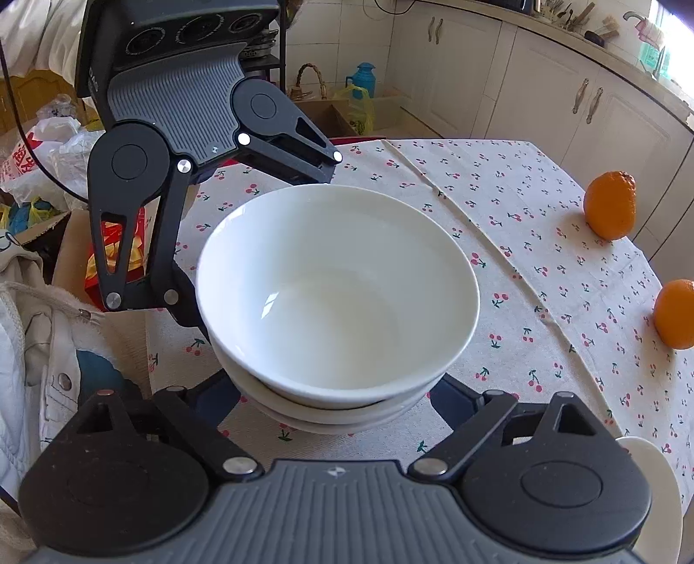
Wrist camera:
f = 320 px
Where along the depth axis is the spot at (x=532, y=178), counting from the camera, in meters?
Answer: 0.372 m, roughly.
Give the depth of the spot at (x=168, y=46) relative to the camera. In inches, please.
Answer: I'd say 3.8 in.
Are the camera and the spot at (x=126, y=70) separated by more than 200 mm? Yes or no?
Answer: No
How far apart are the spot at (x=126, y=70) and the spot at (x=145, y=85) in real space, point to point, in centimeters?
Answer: Approximately 1.7 cm.
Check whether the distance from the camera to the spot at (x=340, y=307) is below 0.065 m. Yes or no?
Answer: No
